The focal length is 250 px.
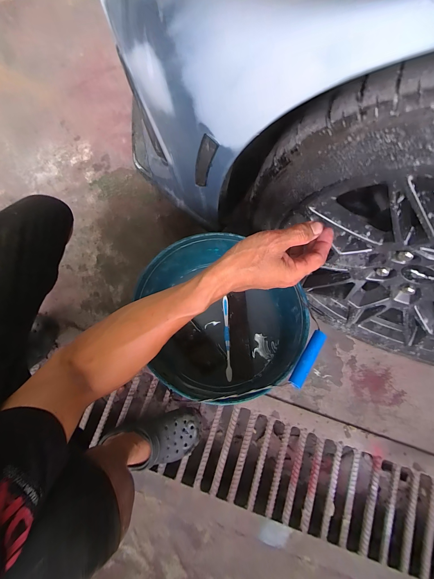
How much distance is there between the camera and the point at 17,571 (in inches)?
7.88

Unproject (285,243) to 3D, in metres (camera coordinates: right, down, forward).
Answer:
(0.080, -0.054, 0.289)

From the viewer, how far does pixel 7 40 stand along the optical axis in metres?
1.148

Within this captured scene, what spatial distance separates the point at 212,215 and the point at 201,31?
0.336 metres

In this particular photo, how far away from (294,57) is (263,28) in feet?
0.120

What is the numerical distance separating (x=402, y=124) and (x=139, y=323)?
0.351 metres

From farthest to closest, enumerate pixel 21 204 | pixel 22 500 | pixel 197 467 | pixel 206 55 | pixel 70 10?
pixel 70 10, pixel 197 467, pixel 21 204, pixel 206 55, pixel 22 500

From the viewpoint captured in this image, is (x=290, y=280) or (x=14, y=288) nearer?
(x=290, y=280)

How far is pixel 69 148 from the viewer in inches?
37.60

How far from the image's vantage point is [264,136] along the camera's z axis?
1.995 ft

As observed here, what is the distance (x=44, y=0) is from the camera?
1261 millimetres

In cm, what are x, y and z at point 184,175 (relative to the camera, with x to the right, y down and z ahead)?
(-6.6, -23.1, 50.0)

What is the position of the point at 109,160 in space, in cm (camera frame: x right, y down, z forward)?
(-40.4, -48.4, 93.0)

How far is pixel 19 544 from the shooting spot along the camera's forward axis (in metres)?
0.200

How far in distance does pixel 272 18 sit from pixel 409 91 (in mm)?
140

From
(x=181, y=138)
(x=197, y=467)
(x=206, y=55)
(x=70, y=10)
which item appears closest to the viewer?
(x=206, y=55)

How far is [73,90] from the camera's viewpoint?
1.019 meters

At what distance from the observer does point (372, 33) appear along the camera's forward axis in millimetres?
178

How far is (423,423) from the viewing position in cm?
70.1

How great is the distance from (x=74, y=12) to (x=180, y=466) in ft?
6.743

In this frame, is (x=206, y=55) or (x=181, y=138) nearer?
(x=206, y=55)

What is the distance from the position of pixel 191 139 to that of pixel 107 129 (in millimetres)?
813

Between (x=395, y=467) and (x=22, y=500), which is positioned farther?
(x=395, y=467)
